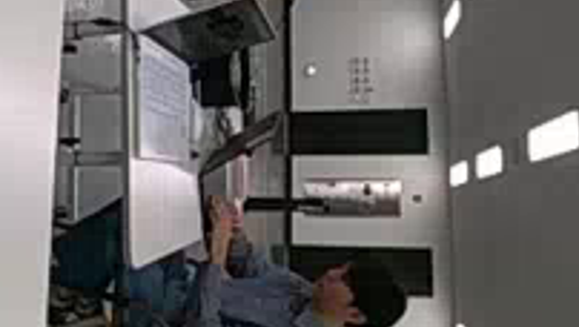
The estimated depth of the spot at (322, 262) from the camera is 789.7 centimeters.
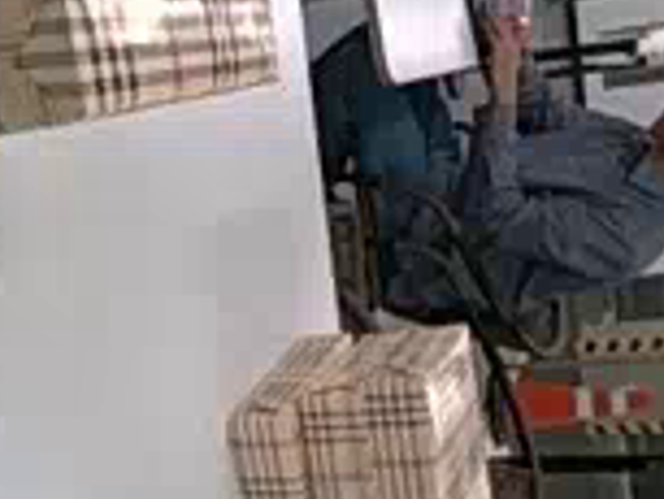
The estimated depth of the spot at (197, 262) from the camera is 43.0 centimeters.
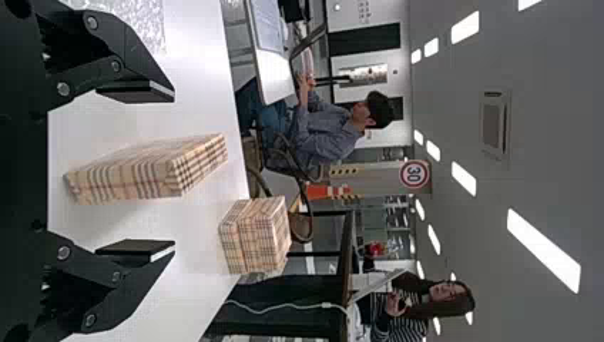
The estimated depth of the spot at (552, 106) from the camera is 261.5 centimeters.
